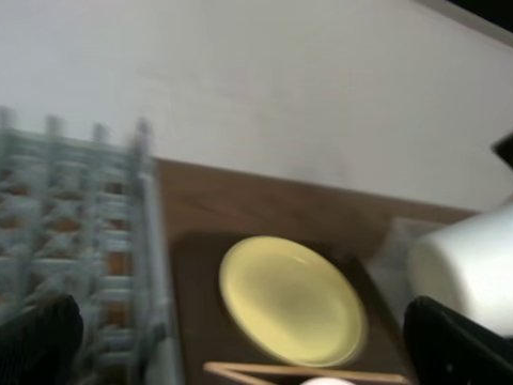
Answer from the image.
**Question:** To centre the dish rack located at column 28, row 218 in the frame, would a right or left pan of the camera help?
**Answer:** left

**Question:** Panning which way, right or left, would bring the dish rack located at column 28, row 218 through the centre of the view before it exits?
**Answer:** left

